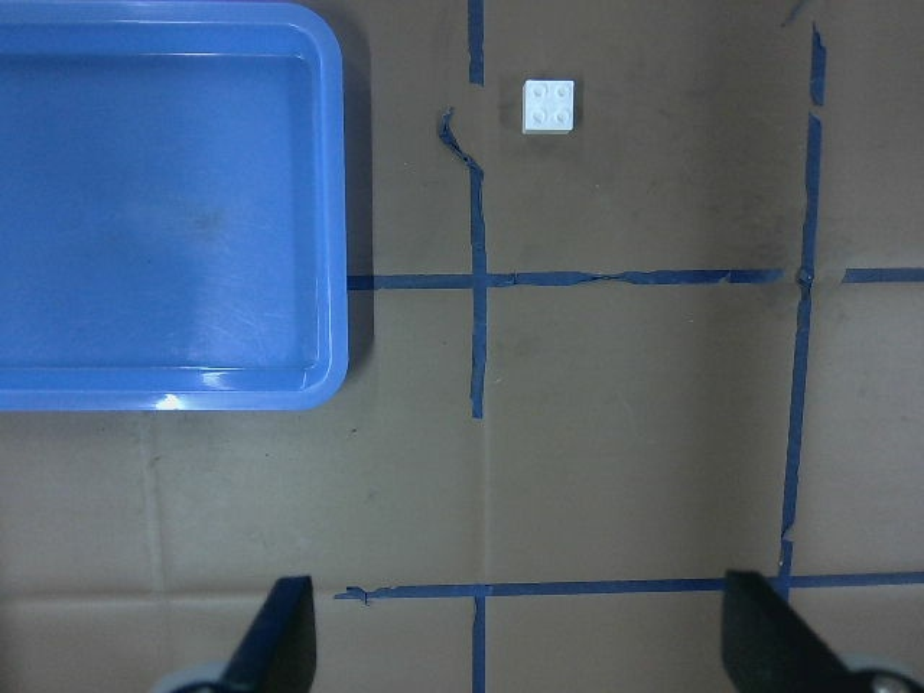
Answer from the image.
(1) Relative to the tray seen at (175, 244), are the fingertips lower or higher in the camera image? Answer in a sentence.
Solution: In the camera image, the fingertips appear lower than the tray seen at (175, 244).
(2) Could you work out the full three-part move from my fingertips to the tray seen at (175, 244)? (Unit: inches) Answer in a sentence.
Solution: Reaching the tray seen at (175, 244) means the fingers travel 8.5 in left, 3.7 in up and 12.8 in forward.
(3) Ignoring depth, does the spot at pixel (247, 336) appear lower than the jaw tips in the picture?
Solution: No.
